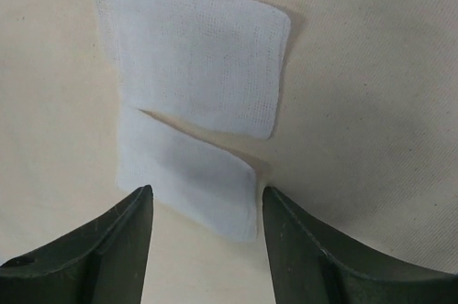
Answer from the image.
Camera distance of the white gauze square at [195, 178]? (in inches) About 6.4 in.
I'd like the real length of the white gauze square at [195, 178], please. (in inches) It measures roughly 2.8 in.
